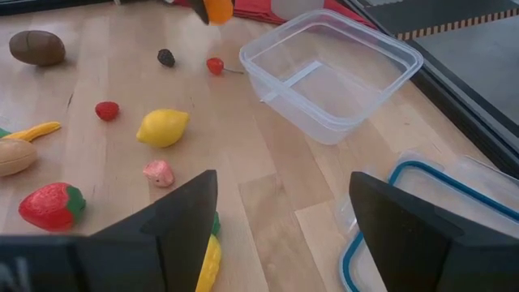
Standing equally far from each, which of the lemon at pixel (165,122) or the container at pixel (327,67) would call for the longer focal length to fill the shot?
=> the lemon
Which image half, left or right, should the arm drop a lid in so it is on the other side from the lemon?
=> right
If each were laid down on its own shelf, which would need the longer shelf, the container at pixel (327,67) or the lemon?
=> the container
